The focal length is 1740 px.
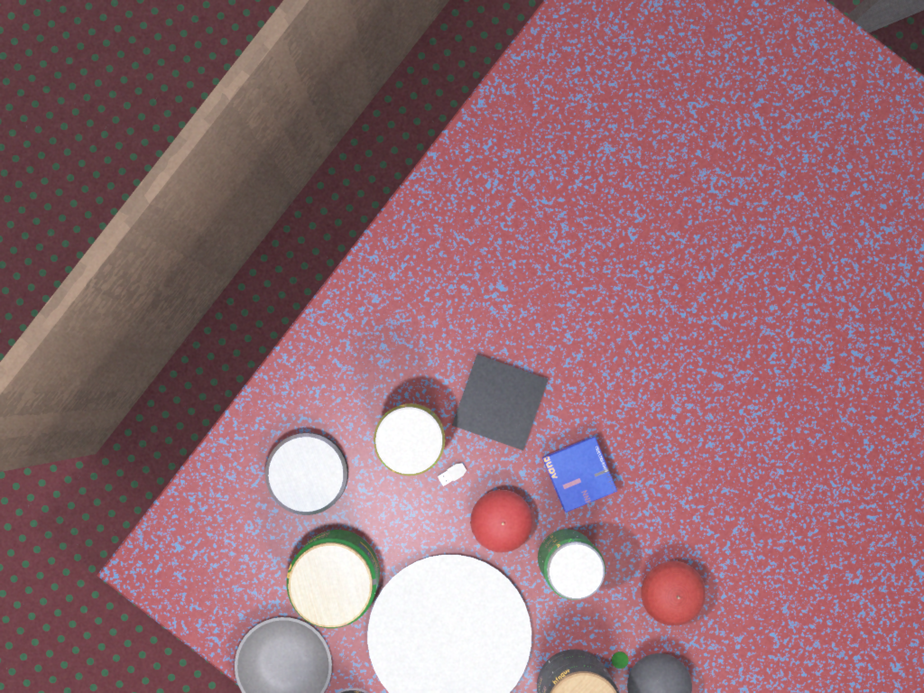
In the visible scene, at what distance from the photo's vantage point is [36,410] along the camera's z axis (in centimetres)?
195.2

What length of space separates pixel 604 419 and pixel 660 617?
215 millimetres

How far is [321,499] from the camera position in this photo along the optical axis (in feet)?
5.915

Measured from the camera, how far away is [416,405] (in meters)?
1.732

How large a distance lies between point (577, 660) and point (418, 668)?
0.592 feet

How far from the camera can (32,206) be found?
257.9cm

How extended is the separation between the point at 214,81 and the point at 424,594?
41.38 inches

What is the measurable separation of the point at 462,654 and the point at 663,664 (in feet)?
0.693

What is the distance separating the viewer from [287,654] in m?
1.829

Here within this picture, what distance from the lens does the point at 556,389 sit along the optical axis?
6.050 ft

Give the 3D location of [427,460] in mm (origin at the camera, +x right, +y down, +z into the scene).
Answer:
(-34, 112, 1711)

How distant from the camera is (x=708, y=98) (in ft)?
6.081

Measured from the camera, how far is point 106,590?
256.7 centimetres

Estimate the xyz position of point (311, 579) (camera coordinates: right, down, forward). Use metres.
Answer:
(-0.147, 0.228, 1.704)
